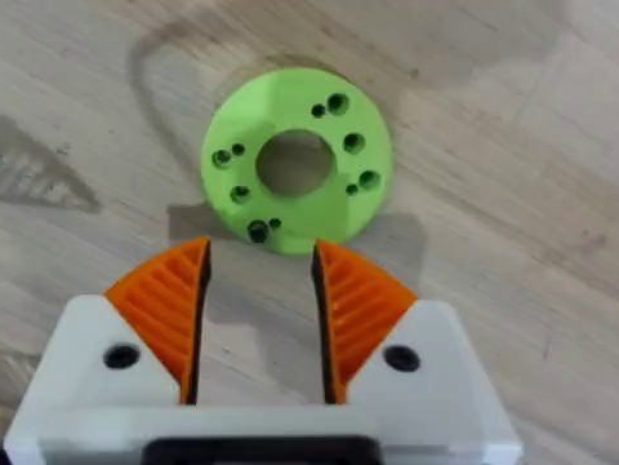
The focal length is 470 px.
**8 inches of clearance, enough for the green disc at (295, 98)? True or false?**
True

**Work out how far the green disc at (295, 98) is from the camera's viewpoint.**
Around 21 centimeters

